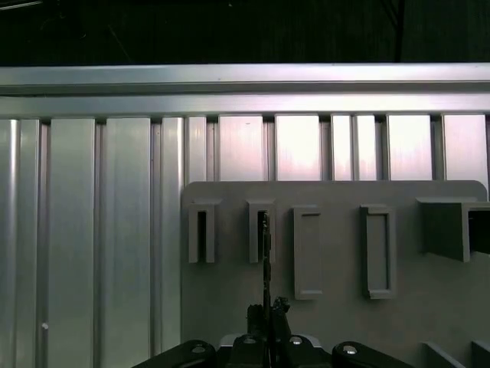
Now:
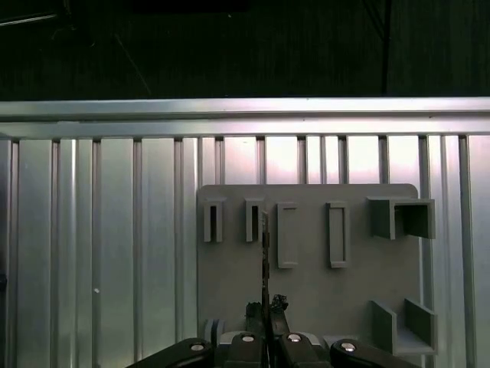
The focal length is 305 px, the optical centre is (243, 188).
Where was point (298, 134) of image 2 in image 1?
[321, 113]
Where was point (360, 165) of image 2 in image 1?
[406, 155]
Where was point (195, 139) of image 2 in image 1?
[180, 120]
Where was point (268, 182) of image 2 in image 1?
[279, 178]
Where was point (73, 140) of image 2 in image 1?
[12, 120]
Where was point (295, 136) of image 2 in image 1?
[316, 115]
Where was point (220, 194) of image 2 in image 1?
[212, 194]
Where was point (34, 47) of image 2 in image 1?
[22, 38]
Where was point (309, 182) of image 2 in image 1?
[336, 178]
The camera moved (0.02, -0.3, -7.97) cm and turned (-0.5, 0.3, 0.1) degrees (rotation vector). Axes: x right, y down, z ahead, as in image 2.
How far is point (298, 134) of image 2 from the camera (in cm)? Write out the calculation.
Same point in image 1: (321, 113)
Lens distortion: small
Corrected for the turn = (321, 113) rotated by (0.5, -0.3, -0.1) degrees = (319, 110)
Parallax in y = 110 − 134 = -24 px
Pixels from centre = 110 − 188 = -78 px
Depth = (focal length × move down − pixels from centre × move ahead) ÷ parallax = (305 × (-0.3) − (-78) × (-7.97)) ÷ (-24) = (-91.5 − 621.66) ÷ (-24) = -713.16 ÷ (-24) = 29.7 cm
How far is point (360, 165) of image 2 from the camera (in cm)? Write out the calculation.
Same point in image 1: (406, 155)
Lens distortion: small
Corrected for the turn = (406, 155) rotated by (0.5, -0.3, -0.1) degrees = (404, 152)
Parallax in x = 404 − 360 = 44 px
Pixels from centre = 404 − 243 = 161 px
Depth = (focal length × move right − pixels from centre × move ahead) ÷ parallax = (305 × 0.02 − 161 × (-7.97)) ÷ 44 = (6.1 − (-1283.17)) ÷ 44 = 1289.27 ÷ 44 = 29.3 cm
